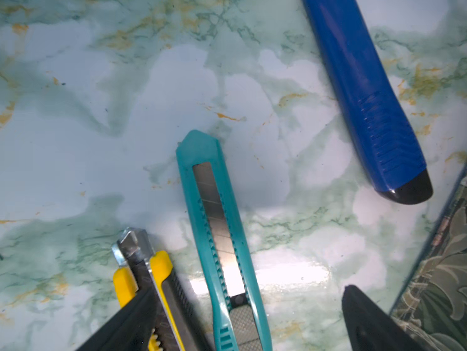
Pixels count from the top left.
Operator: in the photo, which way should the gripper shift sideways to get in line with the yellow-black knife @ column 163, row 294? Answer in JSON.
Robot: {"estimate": "left"}
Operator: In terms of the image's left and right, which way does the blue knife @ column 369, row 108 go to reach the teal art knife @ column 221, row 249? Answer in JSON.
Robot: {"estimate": "left"}
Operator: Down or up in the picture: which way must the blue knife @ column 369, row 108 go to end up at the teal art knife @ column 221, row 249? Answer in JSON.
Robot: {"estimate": "down"}
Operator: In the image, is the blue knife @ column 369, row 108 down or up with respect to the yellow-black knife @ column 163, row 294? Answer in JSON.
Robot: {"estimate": "up"}
